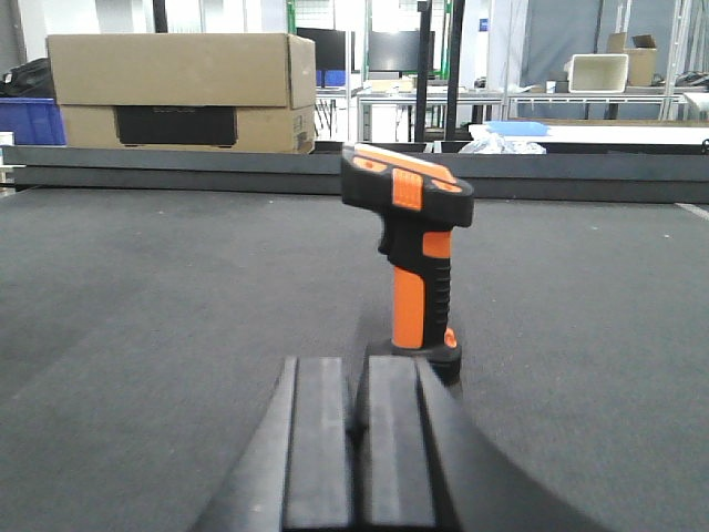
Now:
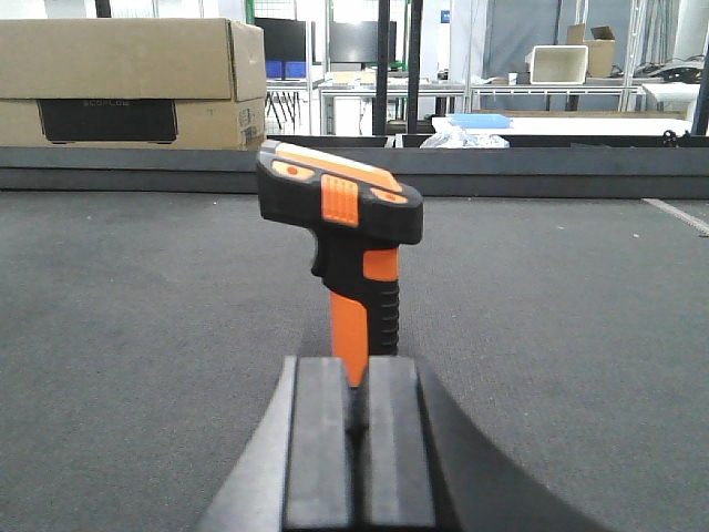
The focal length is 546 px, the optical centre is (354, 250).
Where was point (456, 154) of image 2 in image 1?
[495, 159]
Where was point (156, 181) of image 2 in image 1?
[217, 181]
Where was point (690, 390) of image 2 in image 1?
[706, 365]
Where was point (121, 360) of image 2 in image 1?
[208, 327]
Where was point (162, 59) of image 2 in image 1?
[226, 70]
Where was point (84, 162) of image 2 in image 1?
[153, 163]
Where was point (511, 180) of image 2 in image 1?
[548, 183]
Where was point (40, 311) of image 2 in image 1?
[133, 288]
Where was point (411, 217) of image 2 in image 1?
[464, 204]
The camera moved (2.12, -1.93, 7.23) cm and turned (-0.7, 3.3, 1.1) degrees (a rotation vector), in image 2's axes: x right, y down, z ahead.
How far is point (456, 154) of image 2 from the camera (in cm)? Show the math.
Same point in image 1: (495, 159)
Lens distortion: small
Corrected for the turn = (495, 159) rotated by (0.7, -3.3, -1.1) degrees = (460, 151)
Disparity in x = 460 - 456 = 4 px, too small to triangulate
Depth ≈ 93.9 cm
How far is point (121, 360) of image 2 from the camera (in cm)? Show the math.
Same point in image 1: (208, 327)
Lens distortion: small
Corrected for the turn = (208, 327) rotated by (0.7, -3.3, -1.1) degrees = (175, 325)
Disparity in x = 175 - 121 = 54 px
Pixels from centre = 175 - 354 = -179 px
Depth = (focal length · move right - pixels from centre · move ahead) / disparity = (546 · 2.12 - (-179) · 7.23) / 54 = (1157.52 - (-1294.17)) / 54 = 2451.69 / 54 = 45.4 cm
